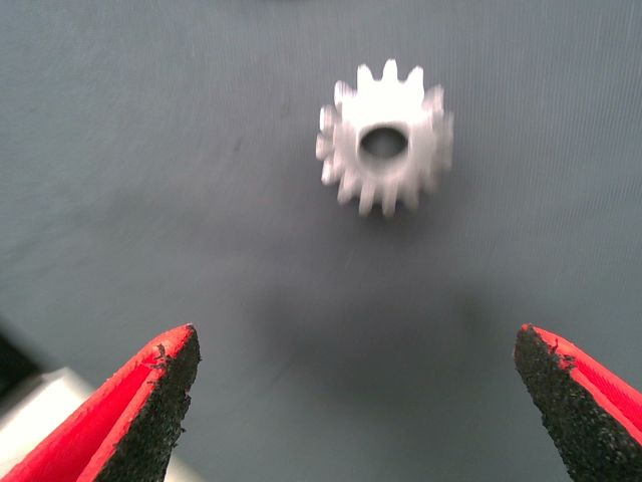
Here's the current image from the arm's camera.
depth to pixel x=255, y=79 = 5.3 in
the gear depth estimate = 4.9 in
pixel x=148, y=113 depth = 5.6 in
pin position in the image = Not found
